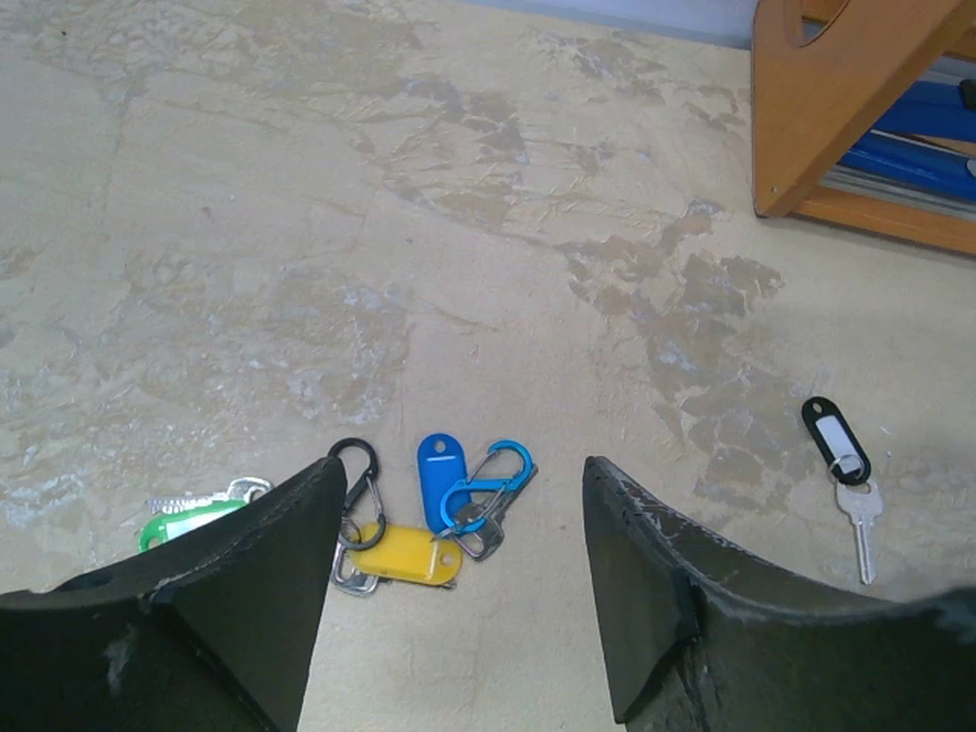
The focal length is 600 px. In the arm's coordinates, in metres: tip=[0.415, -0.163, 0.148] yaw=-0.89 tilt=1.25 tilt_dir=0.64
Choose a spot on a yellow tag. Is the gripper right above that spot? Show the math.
Yellow tag: at (404, 555)
Spot straight below the gripper: (440, 540)
Error right in the image ≈ -0.016 m
Error up in the image ≈ -0.007 m
Image right, in the arm's axes = (cos(yaw), sin(yaw)) = (cos(-0.89), sin(-0.89)) = (0.629, -0.777)
Image up, in the arm's axes = (-sin(yaw), cos(yaw)) = (0.777, 0.629)
Move = error right · image right + error up · image up = -0.016 · (0.629, -0.777) + (-0.007) · (0.777, 0.629) = (-0.016, 0.008) m
Goal = tip + move = (0.415, -0.163) + (-0.016, 0.008) = (0.399, -0.155) m
Distance to move = √((-0.016)² + 0.008²) = 0.018 m
Lined up (within 0.02 m)? 0.018 < 0.02, so yes
